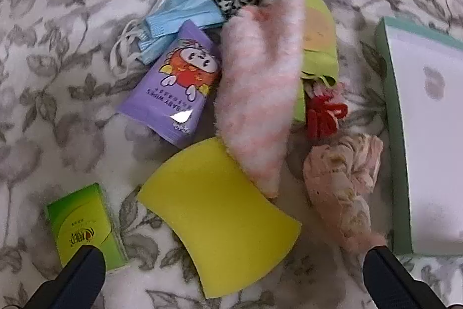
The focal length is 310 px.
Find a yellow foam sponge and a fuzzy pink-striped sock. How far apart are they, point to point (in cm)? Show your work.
Yellow foam sponge: at (217, 217), depth ≈ 19.3 cm
Fuzzy pink-striped sock: at (261, 97), depth ≈ 20.1 cm
Offset across the image ≈ 8.3 cm
Depth offset = 20.1 - 19.3 = 0.8 cm
Total distance = √(offset across the image² + depth offset²) = √(8.3² + 0.8²) = 8.3 cm
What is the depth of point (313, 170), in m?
0.20
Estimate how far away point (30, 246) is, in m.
0.21
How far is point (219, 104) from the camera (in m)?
0.21
